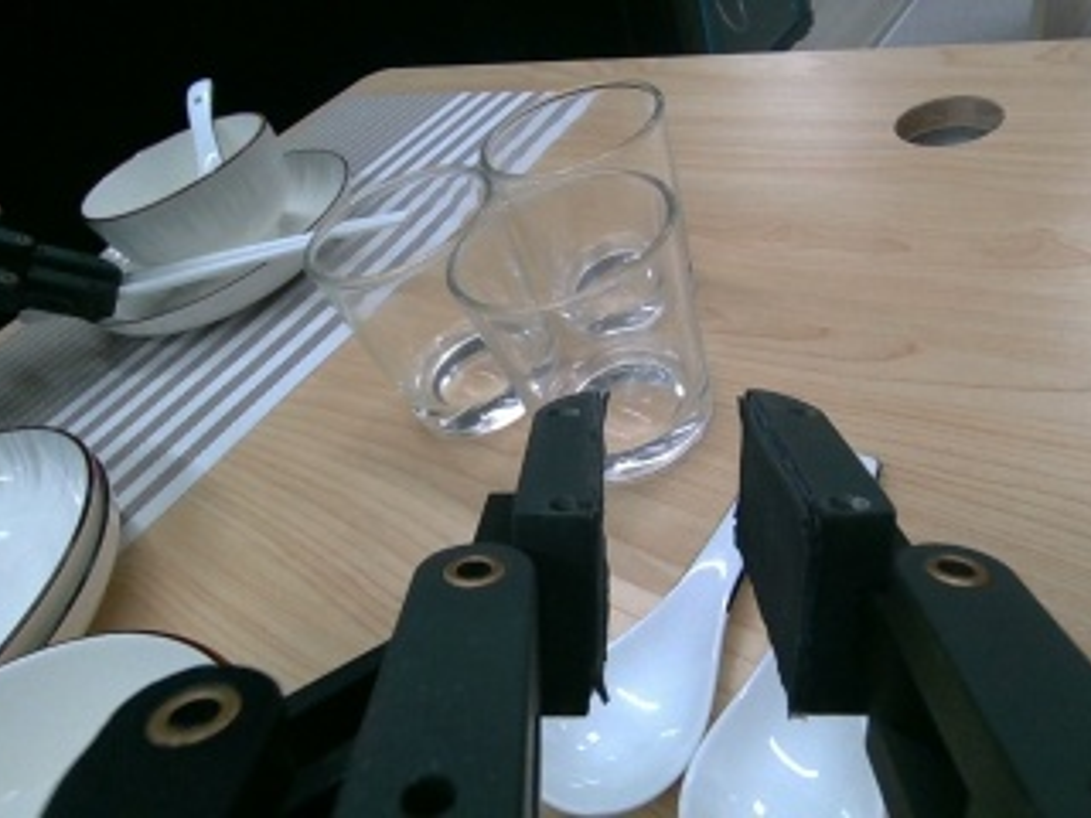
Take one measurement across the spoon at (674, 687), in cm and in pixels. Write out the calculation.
Physical span: about 3.2 cm
Endpoints: (620, 639), (707, 716)
Span in pixels = sqrt((707 - 620)^2 + (716 - 639)^2) = 116 px
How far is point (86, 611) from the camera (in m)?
0.260
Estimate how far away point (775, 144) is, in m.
0.396
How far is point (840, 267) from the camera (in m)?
0.311
